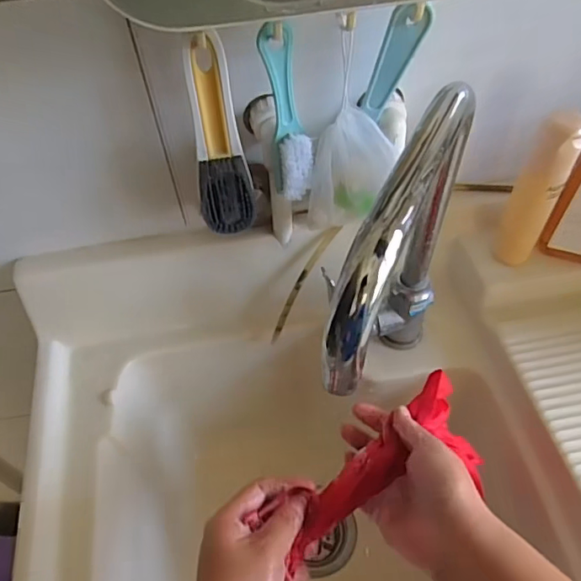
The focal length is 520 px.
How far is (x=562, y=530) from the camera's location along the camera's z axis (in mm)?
459

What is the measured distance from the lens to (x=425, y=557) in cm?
33.4

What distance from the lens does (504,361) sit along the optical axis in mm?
530

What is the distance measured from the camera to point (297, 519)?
1.172 ft

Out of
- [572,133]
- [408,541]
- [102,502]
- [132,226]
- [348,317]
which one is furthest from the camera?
[132,226]

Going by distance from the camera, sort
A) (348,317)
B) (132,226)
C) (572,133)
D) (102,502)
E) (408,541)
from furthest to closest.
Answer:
(132,226) > (102,502) > (572,133) > (408,541) > (348,317)

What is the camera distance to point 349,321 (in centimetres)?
24.6

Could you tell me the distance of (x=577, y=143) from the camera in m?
0.437

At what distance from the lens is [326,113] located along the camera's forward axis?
1.518 ft

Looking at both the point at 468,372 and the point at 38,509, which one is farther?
the point at 468,372

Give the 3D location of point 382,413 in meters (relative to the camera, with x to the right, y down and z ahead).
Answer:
(0.075, 0.101, 0.423)

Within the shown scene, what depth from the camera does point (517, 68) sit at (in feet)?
1.750

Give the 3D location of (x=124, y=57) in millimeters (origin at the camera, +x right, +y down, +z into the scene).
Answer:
(-132, -184, 411)

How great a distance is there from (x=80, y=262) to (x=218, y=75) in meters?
0.278

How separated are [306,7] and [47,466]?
1.480ft

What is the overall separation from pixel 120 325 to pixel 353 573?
0.414 meters

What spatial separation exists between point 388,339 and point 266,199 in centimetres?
20.2

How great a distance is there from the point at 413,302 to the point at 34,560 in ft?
1.349

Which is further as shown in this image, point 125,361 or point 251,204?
point 125,361

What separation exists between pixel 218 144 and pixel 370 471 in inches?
11.40

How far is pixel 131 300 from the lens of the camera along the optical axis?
0.585 meters

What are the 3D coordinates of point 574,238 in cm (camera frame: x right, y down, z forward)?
(29.7, -5.4, 54.2)

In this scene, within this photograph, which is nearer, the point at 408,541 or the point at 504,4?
the point at 408,541
